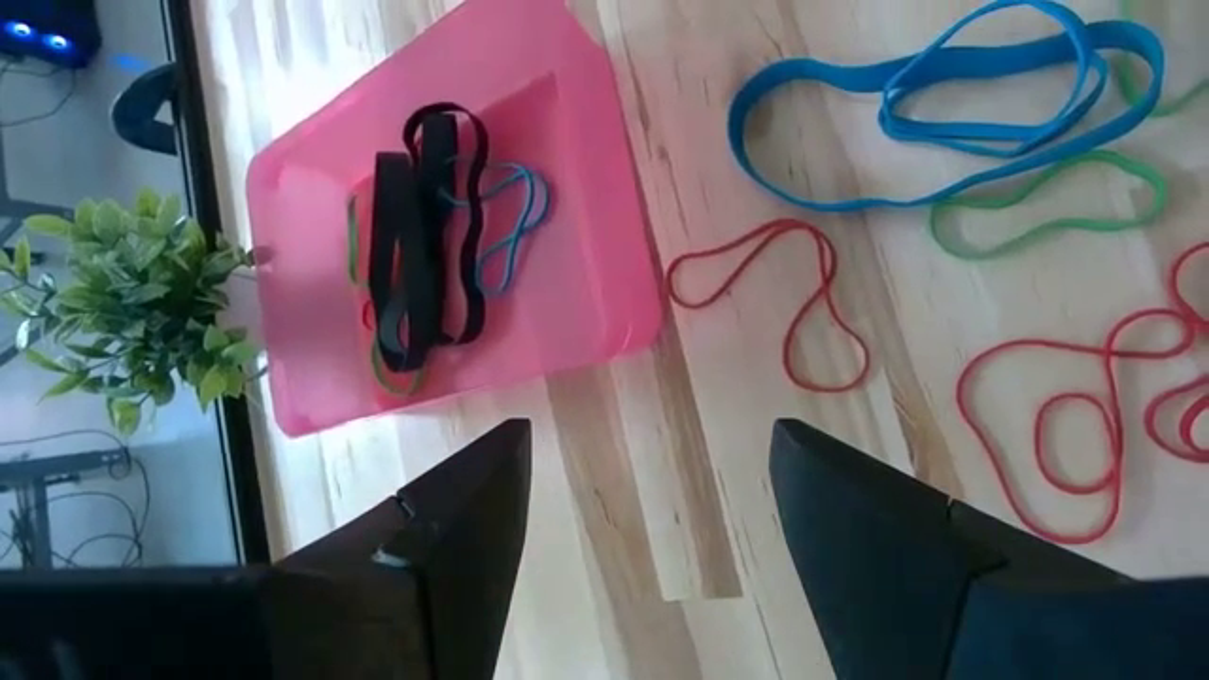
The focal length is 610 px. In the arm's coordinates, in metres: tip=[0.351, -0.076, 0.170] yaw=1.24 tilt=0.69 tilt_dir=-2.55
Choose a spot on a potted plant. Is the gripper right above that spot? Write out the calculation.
Potted plant: at (127, 320)
Spot straight below the gripper: (866, 405)
Offset right in the image ≈ -0.397 m
Offset up in the image ≈ 0.049 m
Image right, in the arm's axes = (cos(yaw), sin(yaw)) = (cos(1.24), sin(1.24)) = (0.325, 0.946)
Image up, in the arm's axes = (-sin(yaw), cos(yaw)) = (-0.946, 0.325)
Move = offset right × image right + offset up × image up = -0.397 × (0.325, 0.946) + 0.049 × (-0.946, 0.325) = (-0.175, -0.360) m
Goal = tip + move = (0.351, -0.076) + (-0.175, -0.360) = (0.176, -0.436) m
Length of the move = √((-0.175)² + (-0.360)²) = 0.400 m
Lined up (within 0.02 m)? 0.400 ≥ 0.02, so no
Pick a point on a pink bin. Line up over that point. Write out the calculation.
Pink bin: at (505, 59)
Spot straight below the gripper: (866, 405)
Offset right in the image ≈ -0.173 m
Offset up in the image ≈ 0.186 m
Image right, in the arm's axes = (cos(yaw), sin(yaw)) = (cos(1.24), sin(1.24)) = (0.325, 0.946)
Image up, in the arm's axes = (-sin(yaw), cos(yaw)) = (-0.946, 0.325)
Move = offset right × image right + offset up × image up = -0.173 × (0.325, 0.946) + 0.186 × (-0.946, 0.325) = (-0.232, -0.103) m
Goal = tip + move = (0.351, -0.076) + (-0.232, -0.103) = (0.119, -0.179) m
Length of the move = √((-0.232)² + (-0.103)²) = 0.254 m
Lined up to begin with (within 0.02 m)? 0.254 ≥ 0.02, so no
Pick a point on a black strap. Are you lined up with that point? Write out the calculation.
Black strap: at (418, 172)
Spot straight below the gripper: (866, 405)
Offset right in the image ≈ -0.246 m
Offset up in the image ≈ 0.137 m
Image right, in the arm's axes = (cos(yaw), sin(yaw)) = (cos(1.24), sin(1.24)) = (0.325, 0.946)
Image up, in the arm's axes = (-sin(yaw), cos(yaw)) = (-0.946, 0.325)
Move = offset right × image right + offset up × image up = -0.246 × (0.325, 0.946) + 0.137 × (-0.946, 0.325) = (-0.210, -0.188) m
Goal = tip + move = (0.351, -0.076) + (-0.210, -0.188) = (0.141, -0.264) m
Length of the move = √((-0.210)² + (-0.188)²) = 0.282 m
Lined up (within 0.02 m)? 0.282 ≥ 0.02, so no
